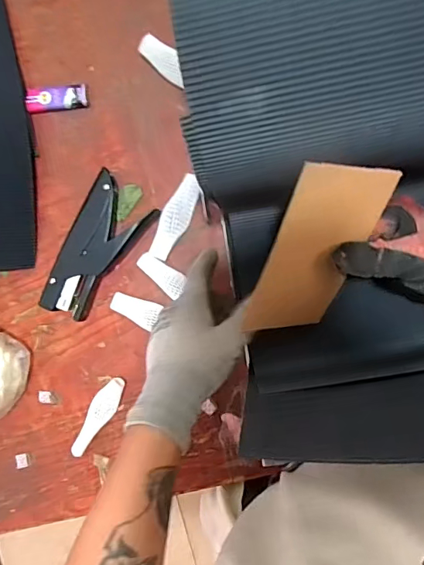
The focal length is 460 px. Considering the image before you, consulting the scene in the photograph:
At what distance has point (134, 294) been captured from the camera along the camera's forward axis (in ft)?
1.582

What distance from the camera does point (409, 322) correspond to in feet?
1.325

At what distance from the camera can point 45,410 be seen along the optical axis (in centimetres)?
50.2

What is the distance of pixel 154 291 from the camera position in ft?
1.560

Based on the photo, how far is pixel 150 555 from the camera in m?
0.316

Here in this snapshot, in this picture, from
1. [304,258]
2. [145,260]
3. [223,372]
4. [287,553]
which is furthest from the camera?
[145,260]

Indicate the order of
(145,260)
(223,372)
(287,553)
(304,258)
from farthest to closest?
(145,260) → (223,372) → (304,258) → (287,553)

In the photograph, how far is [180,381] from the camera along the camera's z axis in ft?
1.121

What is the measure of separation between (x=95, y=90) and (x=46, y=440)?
381mm

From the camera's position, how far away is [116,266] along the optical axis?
48.9cm

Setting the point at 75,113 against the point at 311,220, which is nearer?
the point at 311,220

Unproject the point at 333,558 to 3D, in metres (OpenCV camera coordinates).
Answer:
(0.065, 0.148, 0.242)

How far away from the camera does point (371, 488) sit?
0.277 m

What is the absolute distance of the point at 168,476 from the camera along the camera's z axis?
332 mm

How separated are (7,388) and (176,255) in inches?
8.52

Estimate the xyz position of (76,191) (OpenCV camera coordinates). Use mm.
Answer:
(-144, -97, 493)

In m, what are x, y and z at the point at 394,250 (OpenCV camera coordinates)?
(0.122, -0.021, 0.308)

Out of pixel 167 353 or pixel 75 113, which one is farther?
pixel 75 113

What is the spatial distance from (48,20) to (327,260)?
40.3cm

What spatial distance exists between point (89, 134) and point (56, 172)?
2.12 inches

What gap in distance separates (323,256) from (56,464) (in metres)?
0.376

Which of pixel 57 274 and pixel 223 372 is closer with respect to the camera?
pixel 223 372

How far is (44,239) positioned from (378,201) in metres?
0.349
